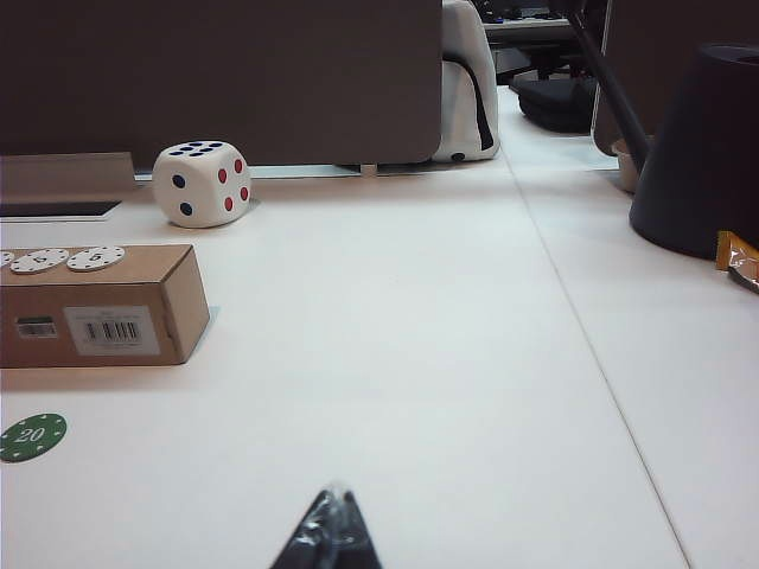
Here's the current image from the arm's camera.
[INFO] the white die at [202, 178] width (real): 106mm.
[INFO] range to the white chip at [99, 257]: 394mm.
[INFO] the white die at [202, 178] vs the green chip at [38, 433] nearer: The green chip.
[INFO] camera range to the box at [135, 311]: 371mm.
